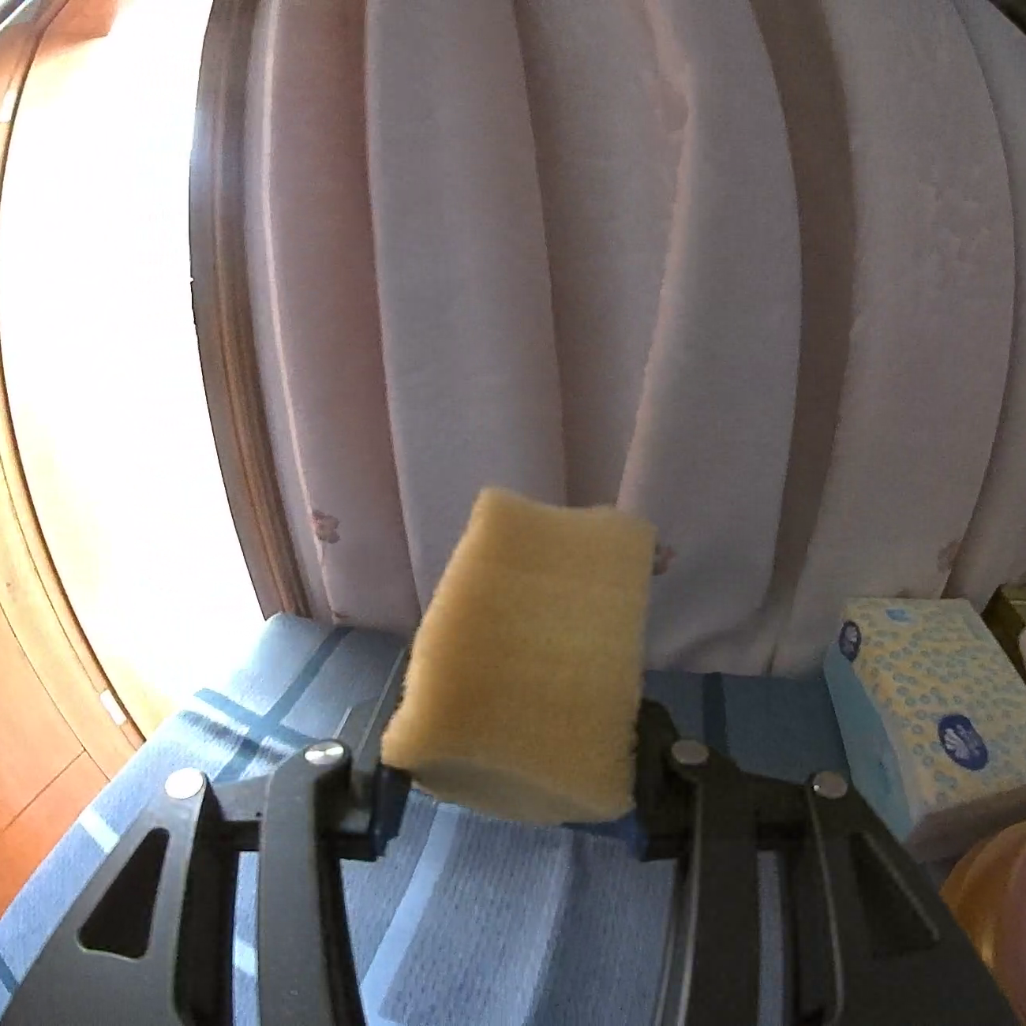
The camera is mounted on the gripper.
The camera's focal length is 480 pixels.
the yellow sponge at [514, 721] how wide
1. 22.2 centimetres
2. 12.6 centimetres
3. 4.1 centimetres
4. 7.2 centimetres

3.

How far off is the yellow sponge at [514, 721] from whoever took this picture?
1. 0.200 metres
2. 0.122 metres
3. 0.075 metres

3.

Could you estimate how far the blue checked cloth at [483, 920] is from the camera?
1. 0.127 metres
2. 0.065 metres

1.

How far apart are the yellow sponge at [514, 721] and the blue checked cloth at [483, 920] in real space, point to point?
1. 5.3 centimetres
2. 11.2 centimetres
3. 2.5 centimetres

2.

